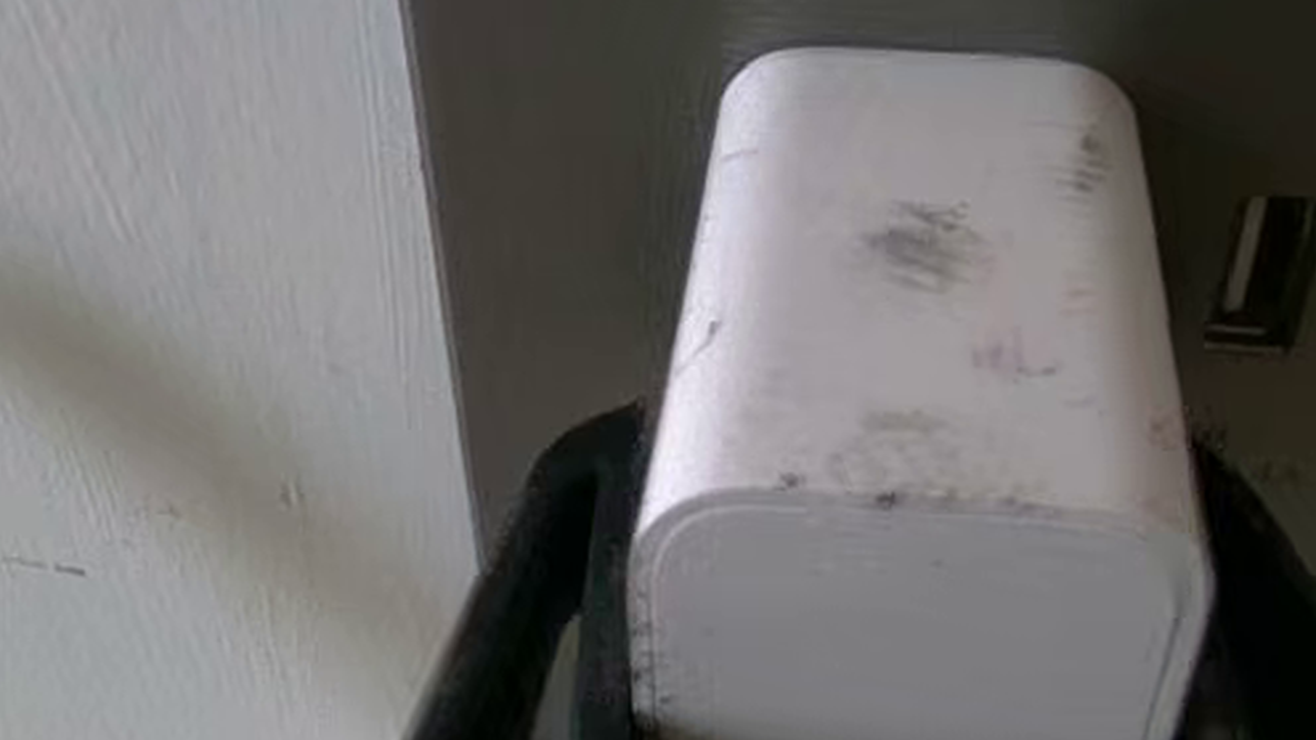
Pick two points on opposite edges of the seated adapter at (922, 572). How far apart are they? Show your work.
Actual size ~ 3.1 cm
Endpoints: (629, 556), (1212, 589)
Apparent size = sqrt((1212 - 629)**2 + (589 - 556)**2) = 584 px
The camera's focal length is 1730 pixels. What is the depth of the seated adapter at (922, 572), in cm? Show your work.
Depth = focal length * actual size / apparent size = 1730 * 3.1 / 584 = 9.2 cm
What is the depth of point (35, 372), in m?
0.17
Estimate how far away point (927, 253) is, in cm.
10.6
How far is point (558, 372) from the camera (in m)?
0.14
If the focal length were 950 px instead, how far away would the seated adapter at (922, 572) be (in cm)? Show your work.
Depth = focal length * actual size / apparent size = 950 * 3.1 / 584 = 5.0 cm
